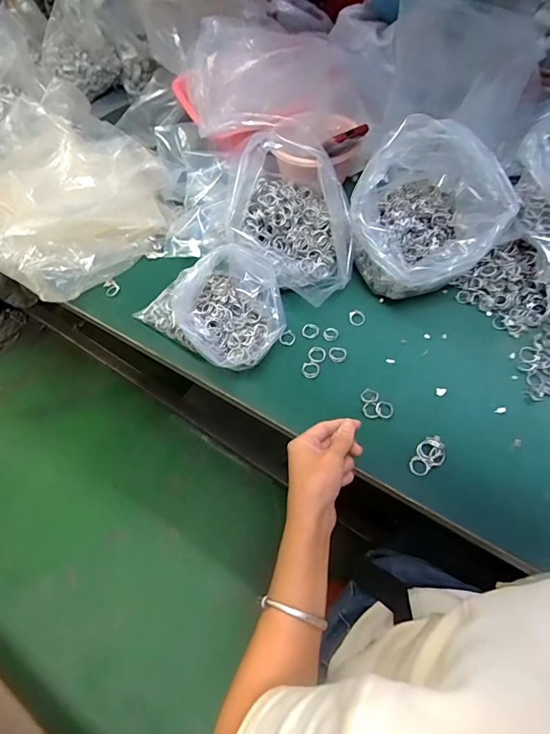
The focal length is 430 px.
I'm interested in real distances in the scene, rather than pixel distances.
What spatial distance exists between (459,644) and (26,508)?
48.41 inches

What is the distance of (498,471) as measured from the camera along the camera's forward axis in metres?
0.458

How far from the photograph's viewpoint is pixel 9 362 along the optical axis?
58.10 inches

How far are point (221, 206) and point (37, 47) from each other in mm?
750

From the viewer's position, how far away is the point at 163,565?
1.118 meters

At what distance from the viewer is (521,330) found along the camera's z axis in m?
0.559

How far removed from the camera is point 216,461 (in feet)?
4.114

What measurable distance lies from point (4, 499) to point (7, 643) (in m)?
0.350

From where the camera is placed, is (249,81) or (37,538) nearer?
(249,81)

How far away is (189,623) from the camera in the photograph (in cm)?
106.0

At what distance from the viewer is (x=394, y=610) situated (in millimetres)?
447

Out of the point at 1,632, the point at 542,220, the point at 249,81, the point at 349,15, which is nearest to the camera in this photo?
the point at 542,220

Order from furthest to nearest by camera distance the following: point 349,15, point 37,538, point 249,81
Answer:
point 37,538 → point 349,15 → point 249,81

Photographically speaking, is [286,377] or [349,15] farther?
[349,15]

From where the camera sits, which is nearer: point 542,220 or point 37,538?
point 542,220

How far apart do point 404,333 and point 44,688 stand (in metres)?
1.083

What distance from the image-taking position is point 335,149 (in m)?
0.627

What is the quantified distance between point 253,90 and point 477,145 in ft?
1.470

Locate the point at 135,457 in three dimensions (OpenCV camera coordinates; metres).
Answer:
(-0.408, 0.265, 1.243)

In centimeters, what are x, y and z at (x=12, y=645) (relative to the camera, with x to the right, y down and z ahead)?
(-60.7, 64.4, 98.4)

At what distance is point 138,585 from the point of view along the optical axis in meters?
1.094

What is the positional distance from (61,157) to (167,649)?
1103mm

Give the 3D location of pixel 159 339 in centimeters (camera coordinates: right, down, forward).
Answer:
(-16.0, -3.9, 58.7)
